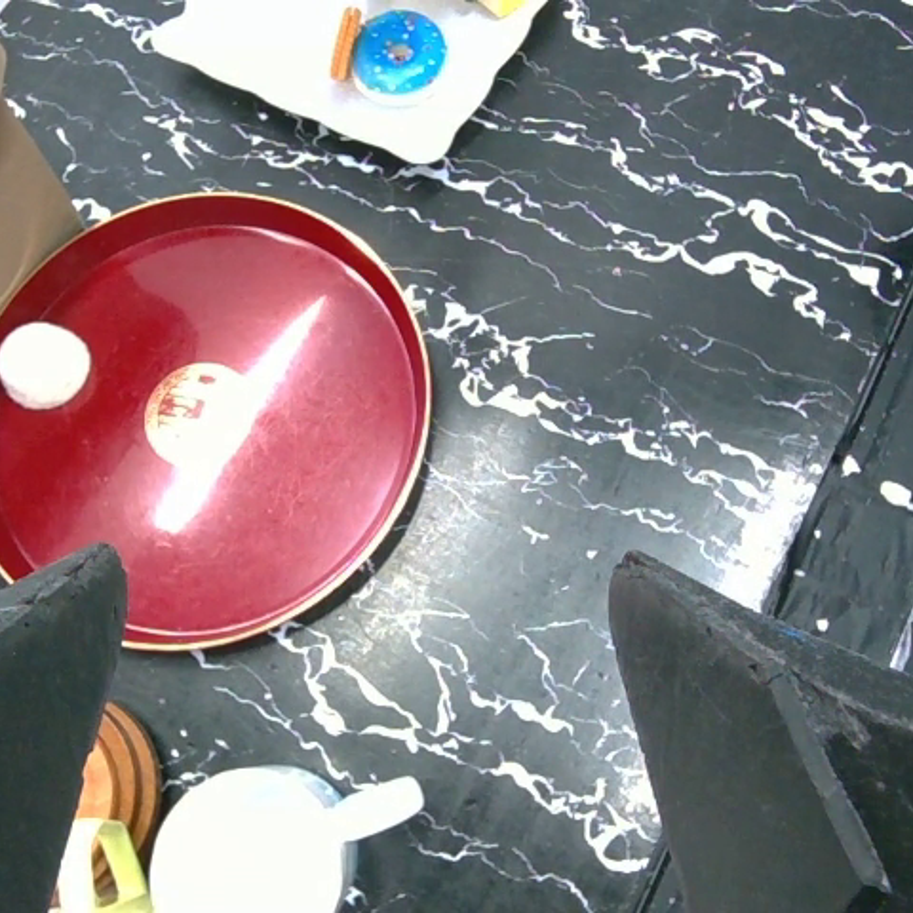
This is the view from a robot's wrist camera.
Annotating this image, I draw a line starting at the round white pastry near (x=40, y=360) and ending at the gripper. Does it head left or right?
right
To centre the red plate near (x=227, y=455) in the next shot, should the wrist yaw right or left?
left
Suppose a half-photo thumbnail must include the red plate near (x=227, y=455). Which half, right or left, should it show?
left
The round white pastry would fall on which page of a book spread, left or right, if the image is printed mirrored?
right
